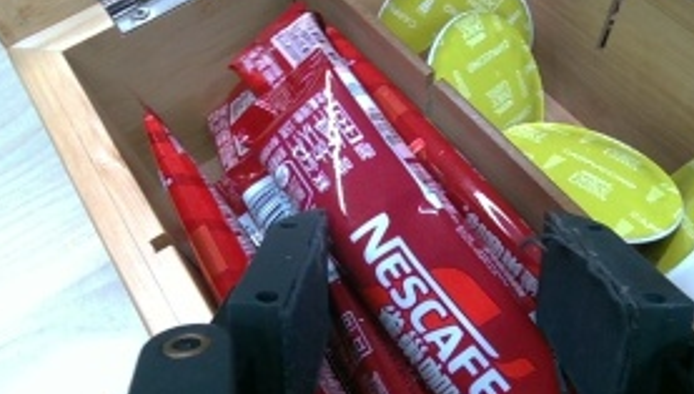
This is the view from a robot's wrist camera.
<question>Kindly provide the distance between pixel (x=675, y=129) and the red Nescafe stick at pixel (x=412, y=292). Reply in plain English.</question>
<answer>Around 11.4 cm, point to point.</answer>
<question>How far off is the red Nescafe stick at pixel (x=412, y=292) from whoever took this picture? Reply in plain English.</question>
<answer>I'd say 9.5 cm.</answer>
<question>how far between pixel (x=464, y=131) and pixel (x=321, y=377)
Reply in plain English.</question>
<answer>Close to 6.6 cm.</answer>
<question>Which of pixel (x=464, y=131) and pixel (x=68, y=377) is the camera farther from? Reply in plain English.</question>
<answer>That's pixel (x=68, y=377).</answer>
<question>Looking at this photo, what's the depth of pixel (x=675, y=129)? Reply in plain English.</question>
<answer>The depth is 15.7 cm.</answer>
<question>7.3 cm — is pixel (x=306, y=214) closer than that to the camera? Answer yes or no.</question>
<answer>no</answer>
